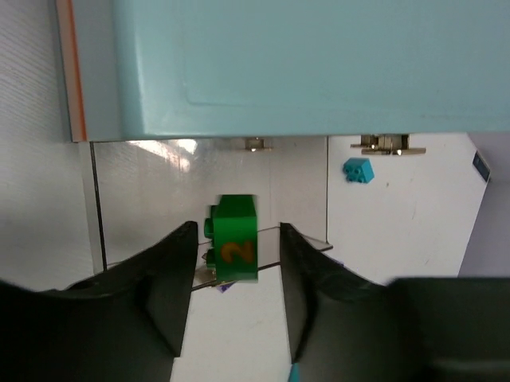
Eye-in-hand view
- In the direction the fingers point, how far is the cyan lego located at 358,171 ahead of the jaws in inches? Answer in a sentence.
- The axial distance from the jaws to the cyan lego located at 358,171 is 8.9 inches.
- How much left-right adjustment before the fingers are lined up with the cyan lego located at 358,171 in inches? Answer in a sentence.
- Compared with the fingertips, the cyan lego located at 358,171 sits off to the side by 6.3 inches right.
